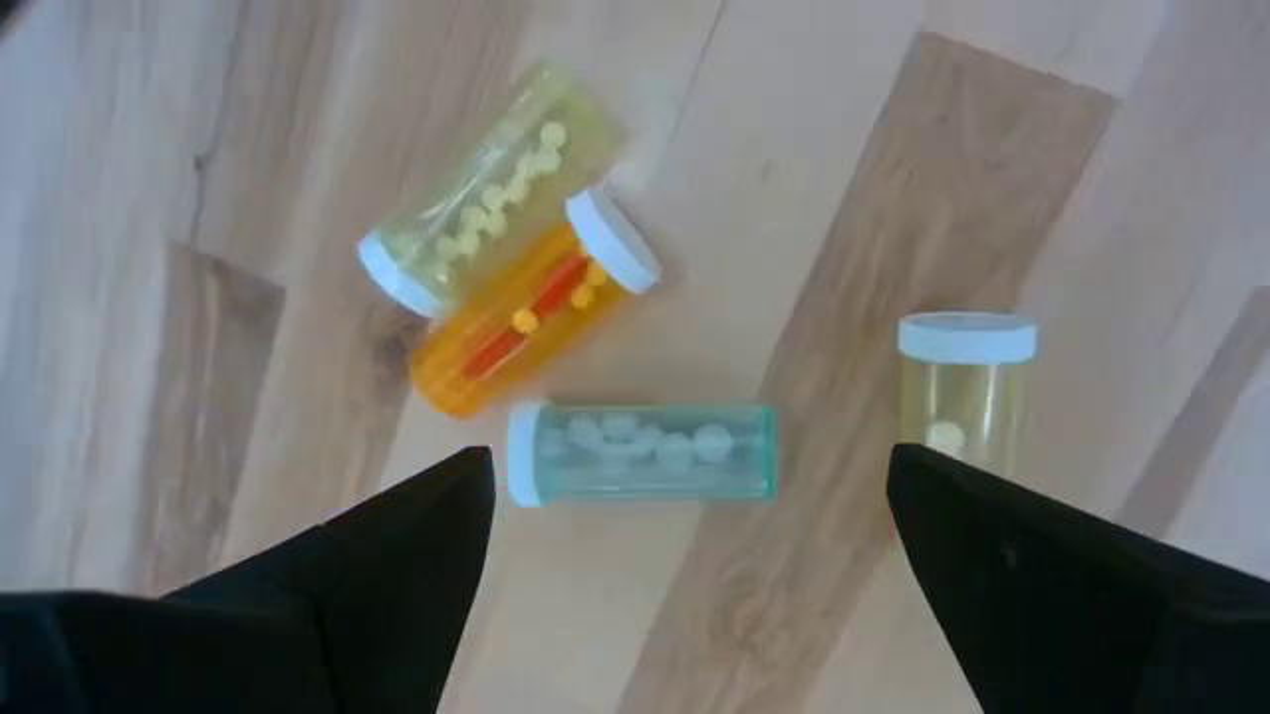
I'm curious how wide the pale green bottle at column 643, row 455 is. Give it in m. 0.022 meters.
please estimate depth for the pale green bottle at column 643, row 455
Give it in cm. 15.7 centimeters.
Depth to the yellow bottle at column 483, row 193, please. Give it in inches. 6.3 inches.
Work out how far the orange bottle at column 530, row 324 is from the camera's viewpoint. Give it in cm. 15.8 centimeters.
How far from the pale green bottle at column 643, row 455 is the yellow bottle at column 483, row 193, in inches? 3.0 inches.
